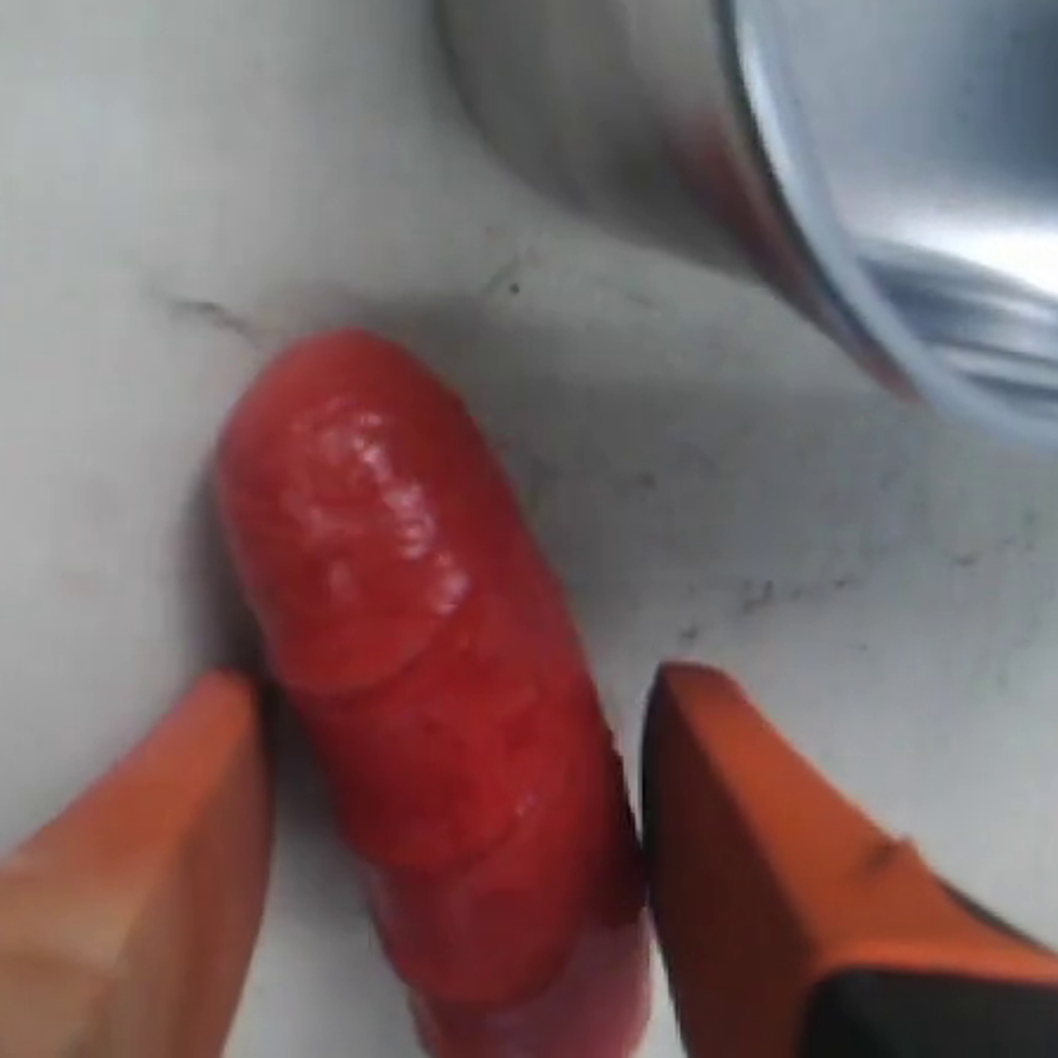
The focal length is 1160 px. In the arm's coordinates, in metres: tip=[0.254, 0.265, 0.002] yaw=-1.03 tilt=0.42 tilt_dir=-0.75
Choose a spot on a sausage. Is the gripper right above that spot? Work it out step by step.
Sausage: at (430, 678)
Spot straight below the gripper: (467, 750)
Gap right in the image ≈ -0.011 m
Gap up in the image ≈ 0.017 m
Image right, in the arm's axes = (cos(yaw), sin(yaw)) = (cos(-1.03), sin(-1.03)) = (0.515, -0.857)
Image up, in the arm's axes = (-sin(yaw), cos(yaw)) = (0.857, 0.515)
Move = gap right × image right + gap up × image up = -0.011 × (0.515, -0.857) + 0.017 × (0.857, 0.515) = (0.009, 0.018) m
Goal = tip + move = (0.254, 0.265) + (0.009, 0.018) = (0.263, 0.283) m
Length of the move = √(0.009² + 0.018²) = 0.02012 m
Lined up (within 0.02 m)? 0.02012 ≥ 0.02, so no
